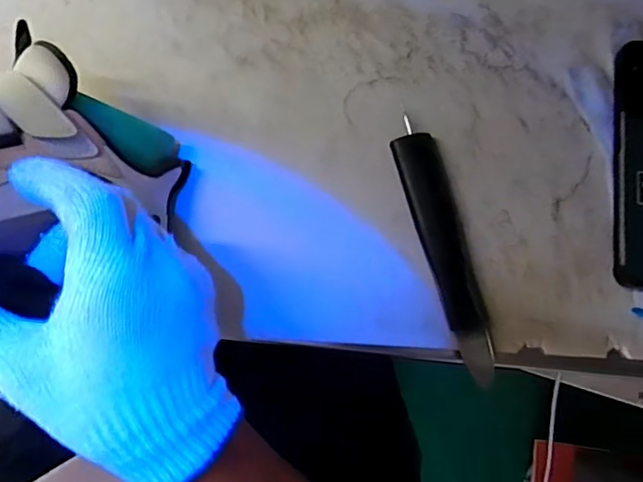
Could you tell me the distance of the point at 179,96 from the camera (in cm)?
38.2

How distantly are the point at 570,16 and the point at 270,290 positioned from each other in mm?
281

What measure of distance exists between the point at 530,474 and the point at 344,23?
2.881 feet

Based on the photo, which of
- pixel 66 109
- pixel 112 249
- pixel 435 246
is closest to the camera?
pixel 112 249

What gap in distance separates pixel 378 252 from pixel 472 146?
0.099 m

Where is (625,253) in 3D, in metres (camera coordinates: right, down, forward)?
(0.197, 0.008, 0.344)

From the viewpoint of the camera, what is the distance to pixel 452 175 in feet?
1.215

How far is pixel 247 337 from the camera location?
1.187 ft

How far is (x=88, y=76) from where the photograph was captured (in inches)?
15.14

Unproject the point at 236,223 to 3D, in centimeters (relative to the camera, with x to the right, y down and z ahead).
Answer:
(-5.7, -1.2, 37.7)

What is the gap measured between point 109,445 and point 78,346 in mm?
49

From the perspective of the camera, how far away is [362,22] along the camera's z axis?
38.3 cm

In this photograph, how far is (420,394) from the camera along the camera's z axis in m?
1.129

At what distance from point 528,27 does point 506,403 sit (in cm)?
77.6

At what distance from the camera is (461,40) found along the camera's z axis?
14.92 inches

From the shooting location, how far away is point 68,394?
9.74 inches

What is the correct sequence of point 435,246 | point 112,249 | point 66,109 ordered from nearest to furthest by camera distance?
point 112,249 < point 66,109 < point 435,246

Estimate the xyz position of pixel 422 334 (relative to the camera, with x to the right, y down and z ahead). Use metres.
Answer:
(0.066, 0.061, 0.352)

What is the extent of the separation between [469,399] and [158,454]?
2.908 feet

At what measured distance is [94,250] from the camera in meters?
0.240

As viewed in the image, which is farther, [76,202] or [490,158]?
[490,158]

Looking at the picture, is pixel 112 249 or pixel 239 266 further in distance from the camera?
pixel 239 266
